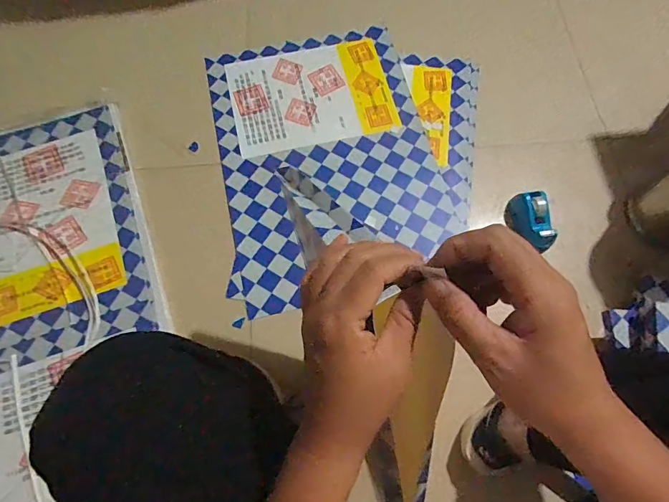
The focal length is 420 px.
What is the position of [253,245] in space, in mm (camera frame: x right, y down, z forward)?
(-161, -11, 837)

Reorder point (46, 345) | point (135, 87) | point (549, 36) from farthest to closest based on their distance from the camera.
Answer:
point (549, 36) → point (135, 87) → point (46, 345)

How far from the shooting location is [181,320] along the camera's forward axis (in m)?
0.78

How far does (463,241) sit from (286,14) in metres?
1.03

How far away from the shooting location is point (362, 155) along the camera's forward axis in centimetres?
91.7

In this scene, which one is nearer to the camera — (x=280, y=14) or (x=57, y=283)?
(x=57, y=283)

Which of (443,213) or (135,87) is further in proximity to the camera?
(135,87)

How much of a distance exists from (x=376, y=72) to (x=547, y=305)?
897mm

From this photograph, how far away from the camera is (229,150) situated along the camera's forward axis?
0.92 metres

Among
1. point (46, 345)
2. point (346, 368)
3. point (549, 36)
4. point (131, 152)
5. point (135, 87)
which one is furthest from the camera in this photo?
point (549, 36)

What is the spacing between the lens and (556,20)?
1.07 meters

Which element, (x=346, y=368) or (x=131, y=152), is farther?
(x=131, y=152)

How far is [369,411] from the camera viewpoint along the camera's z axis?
25.6cm

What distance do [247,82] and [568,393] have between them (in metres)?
0.95

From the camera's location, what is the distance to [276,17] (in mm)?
1057

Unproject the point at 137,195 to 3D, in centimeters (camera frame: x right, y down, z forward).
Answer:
(-40.5, -11.4, 85.8)

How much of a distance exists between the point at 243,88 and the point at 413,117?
40.1 cm

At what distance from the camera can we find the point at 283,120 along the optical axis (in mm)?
952

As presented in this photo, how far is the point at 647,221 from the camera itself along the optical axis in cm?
85.6

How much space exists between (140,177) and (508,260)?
0.82 meters

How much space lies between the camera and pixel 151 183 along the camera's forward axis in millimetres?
871

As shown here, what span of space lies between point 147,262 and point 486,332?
727 millimetres

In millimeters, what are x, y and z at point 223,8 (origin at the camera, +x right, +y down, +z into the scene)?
(-278, -604, 1042)
